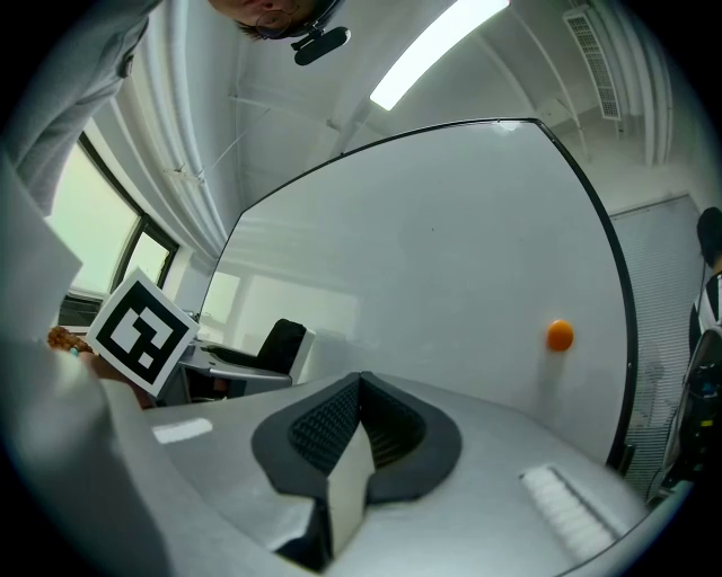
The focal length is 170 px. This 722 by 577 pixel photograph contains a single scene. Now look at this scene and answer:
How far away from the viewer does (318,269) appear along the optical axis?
1.003 feet

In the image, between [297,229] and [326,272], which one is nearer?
[326,272]

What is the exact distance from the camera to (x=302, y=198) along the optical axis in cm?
45.2

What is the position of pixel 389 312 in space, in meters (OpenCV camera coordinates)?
(0.036, 0.033, 0.213)

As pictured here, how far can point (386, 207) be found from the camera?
0.281 meters

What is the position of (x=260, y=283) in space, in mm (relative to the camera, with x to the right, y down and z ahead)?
(-260, -8, 400)

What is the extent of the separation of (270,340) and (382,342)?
0.139m

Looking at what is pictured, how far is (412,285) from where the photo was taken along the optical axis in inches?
8.34

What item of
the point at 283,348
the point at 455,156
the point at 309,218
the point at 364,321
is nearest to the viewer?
the point at 283,348

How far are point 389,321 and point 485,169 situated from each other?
0.962 feet

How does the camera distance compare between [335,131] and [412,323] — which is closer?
[412,323]

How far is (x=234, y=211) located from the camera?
8.453 feet

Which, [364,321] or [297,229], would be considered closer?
[364,321]

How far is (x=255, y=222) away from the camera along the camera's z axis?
0.592 m

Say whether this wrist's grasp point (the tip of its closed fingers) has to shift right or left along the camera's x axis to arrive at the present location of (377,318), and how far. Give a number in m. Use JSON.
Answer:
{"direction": "right", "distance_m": 0.027}

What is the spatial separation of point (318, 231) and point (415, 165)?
0.793ft

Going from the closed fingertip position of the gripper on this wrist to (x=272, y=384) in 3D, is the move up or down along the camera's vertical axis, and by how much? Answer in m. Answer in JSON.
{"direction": "down", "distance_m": 0.048}

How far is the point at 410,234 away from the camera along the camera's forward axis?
240mm

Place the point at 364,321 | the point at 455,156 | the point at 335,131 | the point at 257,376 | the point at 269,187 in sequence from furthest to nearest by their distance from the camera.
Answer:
the point at 269,187
the point at 335,131
the point at 455,156
the point at 364,321
the point at 257,376

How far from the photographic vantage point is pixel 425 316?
0.191 metres

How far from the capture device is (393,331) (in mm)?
202

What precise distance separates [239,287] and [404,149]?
1.928 feet

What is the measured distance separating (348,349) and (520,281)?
228mm

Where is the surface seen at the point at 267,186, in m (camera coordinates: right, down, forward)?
(-1.620, -1.735, 2.488)

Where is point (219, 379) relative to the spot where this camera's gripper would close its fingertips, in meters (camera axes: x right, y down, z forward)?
(-0.117, 0.028, 0.006)

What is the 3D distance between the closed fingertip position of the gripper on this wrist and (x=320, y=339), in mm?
155

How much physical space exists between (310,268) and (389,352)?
212 millimetres
